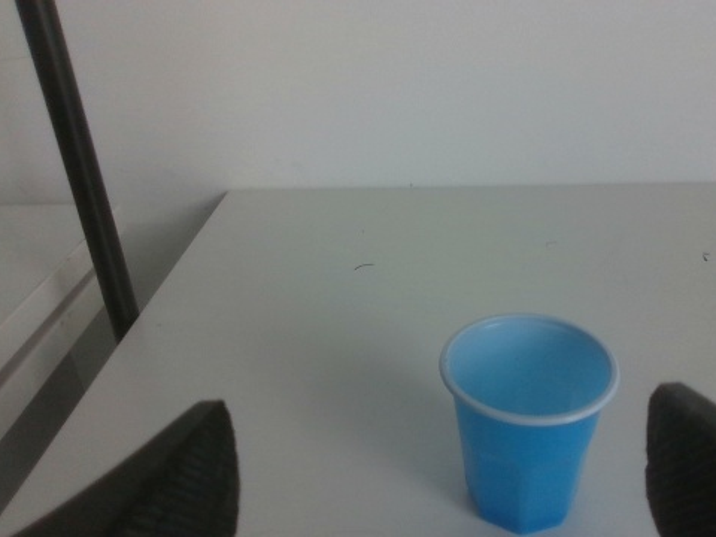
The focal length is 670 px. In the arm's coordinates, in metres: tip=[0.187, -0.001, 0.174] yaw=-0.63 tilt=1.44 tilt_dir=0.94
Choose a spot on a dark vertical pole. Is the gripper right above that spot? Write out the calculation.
Dark vertical pole: at (79, 164)
Going straight down, the gripper lands: below the picture
Gap right in the picture ≈ -0.216 m
Gap up in the picture ≈ 0.314 m
Picture right, in the arm's axes = (cos(yaw), sin(yaw)) = (cos(-0.63), sin(-0.63)) = (0.808, -0.589)
Picture up, in the arm's axes = (-sin(yaw), cos(yaw)) = (0.589, 0.808)
Move = gap right * picture right + gap up * picture up = -0.216 * (0.808, -0.589) + 0.314 * (0.589, 0.808) = (0.010, 0.381) m
Goal = tip + move = (0.187, -0.001) + (0.010, 0.381) = (0.197, 0.380) m
Length of the move = sqrt(0.010^2 + 0.381^2) = 0.381 m
Lined up (within 0.02 m)? 0.381 >= 0.02, so no
